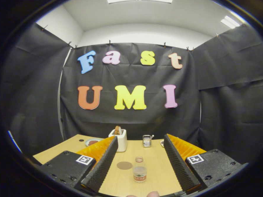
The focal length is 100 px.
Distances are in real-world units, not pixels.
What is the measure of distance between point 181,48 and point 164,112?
3.986 feet

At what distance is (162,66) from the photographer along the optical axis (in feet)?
3.773

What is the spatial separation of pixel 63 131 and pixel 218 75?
6.944 feet

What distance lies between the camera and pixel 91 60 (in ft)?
4.005

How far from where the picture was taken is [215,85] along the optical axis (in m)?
0.769

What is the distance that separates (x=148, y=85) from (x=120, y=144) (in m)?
0.785

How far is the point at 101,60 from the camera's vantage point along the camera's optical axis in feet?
3.985

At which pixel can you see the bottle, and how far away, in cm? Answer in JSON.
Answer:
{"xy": [140, 170], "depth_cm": 27.8}

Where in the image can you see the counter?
[155,177]

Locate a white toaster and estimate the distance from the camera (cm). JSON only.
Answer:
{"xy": [120, 139], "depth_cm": 63.5}

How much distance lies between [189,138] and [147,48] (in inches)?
60.55

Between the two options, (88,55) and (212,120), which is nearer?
(212,120)

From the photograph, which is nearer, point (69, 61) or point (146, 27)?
point (69, 61)

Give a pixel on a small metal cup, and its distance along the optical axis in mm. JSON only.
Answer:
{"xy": [147, 141], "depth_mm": 740}

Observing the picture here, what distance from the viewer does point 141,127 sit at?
980 millimetres

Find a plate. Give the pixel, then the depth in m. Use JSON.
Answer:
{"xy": [86, 143], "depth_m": 0.724}

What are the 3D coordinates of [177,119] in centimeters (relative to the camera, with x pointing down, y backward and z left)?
(28.4, -99.1, -52.8)

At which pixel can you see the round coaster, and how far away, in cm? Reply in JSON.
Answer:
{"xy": [124, 165], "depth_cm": 45.5}

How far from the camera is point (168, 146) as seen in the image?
0.373 ft

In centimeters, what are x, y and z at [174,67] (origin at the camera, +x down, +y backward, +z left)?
(-49.0, -114.0, -57.1)

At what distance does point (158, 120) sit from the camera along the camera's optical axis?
3.245ft

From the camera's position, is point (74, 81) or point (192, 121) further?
point (74, 81)

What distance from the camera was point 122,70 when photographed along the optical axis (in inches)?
45.49
